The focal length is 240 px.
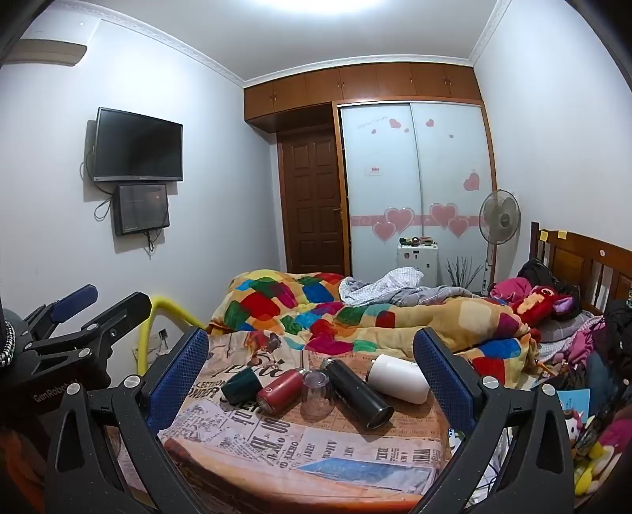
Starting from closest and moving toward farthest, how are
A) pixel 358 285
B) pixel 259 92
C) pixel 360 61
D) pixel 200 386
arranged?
pixel 200 386
pixel 358 285
pixel 360 61
pixel 259 92

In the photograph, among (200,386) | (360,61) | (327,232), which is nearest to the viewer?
(200,386)

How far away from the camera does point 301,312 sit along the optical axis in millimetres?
1130

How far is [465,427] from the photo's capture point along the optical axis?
2.32 inches

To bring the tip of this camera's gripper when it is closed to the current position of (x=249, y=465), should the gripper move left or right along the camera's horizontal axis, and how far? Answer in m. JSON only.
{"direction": "left", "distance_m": 0.106}

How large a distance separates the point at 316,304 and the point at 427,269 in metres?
1.144

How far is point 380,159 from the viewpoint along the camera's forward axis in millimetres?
2080

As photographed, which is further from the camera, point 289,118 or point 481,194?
point 289,118

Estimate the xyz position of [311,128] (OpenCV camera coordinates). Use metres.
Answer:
(0.037, -1.685, 2.782)

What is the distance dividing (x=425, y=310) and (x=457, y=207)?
1612 mm

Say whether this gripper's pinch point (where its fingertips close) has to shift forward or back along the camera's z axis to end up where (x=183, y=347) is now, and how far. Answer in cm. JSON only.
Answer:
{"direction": "back", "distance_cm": 3.7}

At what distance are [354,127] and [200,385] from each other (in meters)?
2.350

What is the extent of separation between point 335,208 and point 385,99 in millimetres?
1435

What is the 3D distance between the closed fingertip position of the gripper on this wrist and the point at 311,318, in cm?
94.7

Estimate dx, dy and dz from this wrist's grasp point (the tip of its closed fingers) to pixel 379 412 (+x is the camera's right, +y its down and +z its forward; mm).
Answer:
(125, 229, 230)

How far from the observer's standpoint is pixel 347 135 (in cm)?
212.3

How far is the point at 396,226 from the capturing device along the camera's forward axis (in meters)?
2.174

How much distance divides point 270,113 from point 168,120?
1.210 meters

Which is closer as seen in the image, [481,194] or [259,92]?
[481,194]

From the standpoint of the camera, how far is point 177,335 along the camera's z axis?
1.523 meters

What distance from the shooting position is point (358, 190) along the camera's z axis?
2.220m

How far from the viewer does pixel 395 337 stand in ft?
2.590

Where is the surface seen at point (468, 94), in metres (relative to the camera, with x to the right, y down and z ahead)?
(1.569, -1.631, 1.574)

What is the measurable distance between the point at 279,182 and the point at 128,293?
2361 millimetres

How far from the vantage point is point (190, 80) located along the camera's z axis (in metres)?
1.455

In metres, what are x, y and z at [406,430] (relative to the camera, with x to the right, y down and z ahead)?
(0.186, 0.319, 0.353)

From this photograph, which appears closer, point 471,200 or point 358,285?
point 358,285
